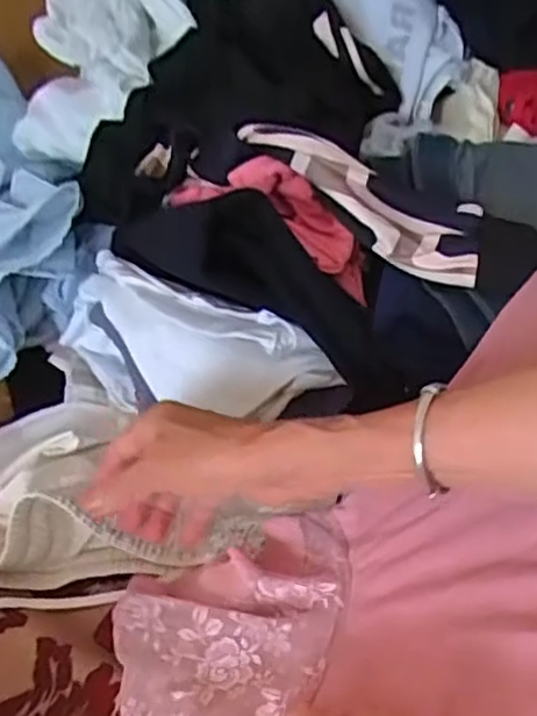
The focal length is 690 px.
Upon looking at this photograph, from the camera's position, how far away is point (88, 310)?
0.628m

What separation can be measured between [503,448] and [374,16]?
457mm

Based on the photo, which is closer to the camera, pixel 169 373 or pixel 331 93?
pixel 169 373

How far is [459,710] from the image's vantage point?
11.54 inches

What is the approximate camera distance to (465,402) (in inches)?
12.46

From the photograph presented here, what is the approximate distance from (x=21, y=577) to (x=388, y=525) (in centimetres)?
25.8

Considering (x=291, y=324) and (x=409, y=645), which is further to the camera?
(x=291, y=324)

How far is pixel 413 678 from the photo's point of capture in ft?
1.026

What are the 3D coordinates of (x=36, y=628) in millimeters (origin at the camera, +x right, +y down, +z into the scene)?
(-141, 169, 430)

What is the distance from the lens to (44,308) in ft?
2.170

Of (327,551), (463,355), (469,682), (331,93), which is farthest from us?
(331,93)

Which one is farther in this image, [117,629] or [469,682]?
[117,629]

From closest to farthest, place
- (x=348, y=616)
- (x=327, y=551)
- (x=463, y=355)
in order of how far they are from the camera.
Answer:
1. (x=348, y=616)
2. (x=327, y=551)
3. (x=463, y=355)

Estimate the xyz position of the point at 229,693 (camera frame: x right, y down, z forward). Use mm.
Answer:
(-22, 173, 337)

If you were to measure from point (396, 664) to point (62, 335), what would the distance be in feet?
1.433

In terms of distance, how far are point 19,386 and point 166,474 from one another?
338 mm

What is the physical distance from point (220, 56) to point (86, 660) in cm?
44.0

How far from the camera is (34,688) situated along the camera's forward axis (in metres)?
0.396

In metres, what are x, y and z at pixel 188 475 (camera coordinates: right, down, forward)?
(-0.041, 0.066, 0.379)

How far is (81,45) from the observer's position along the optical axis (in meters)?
0.662

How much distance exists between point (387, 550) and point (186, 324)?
21.9 centimetres

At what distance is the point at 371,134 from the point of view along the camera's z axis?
58.9cm

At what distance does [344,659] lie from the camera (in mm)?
330
